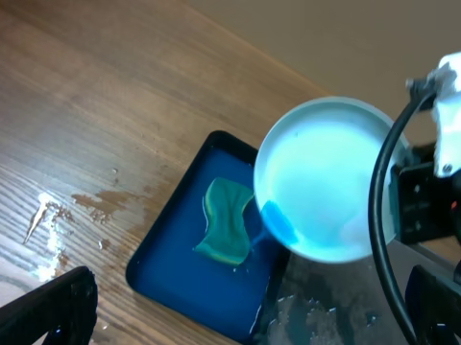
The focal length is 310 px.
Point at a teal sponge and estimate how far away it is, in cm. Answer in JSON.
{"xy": [224, 222], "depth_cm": 43.3}
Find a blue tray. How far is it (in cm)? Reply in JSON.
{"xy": [184, 259], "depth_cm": 41.6}
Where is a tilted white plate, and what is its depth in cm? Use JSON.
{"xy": [323, 182], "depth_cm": 32.9}
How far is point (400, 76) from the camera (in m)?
0.637
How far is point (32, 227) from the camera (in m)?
0.371
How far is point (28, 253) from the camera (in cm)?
35.8
